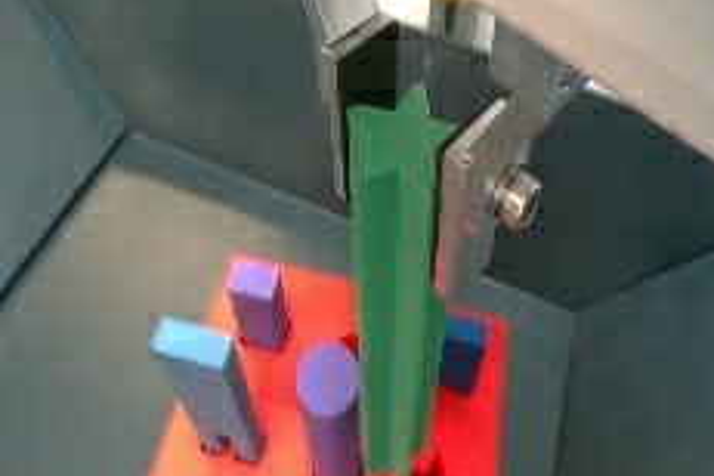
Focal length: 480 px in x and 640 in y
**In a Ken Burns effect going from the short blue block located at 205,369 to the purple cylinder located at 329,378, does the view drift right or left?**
right

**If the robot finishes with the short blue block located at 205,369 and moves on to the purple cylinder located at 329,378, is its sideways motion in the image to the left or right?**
right

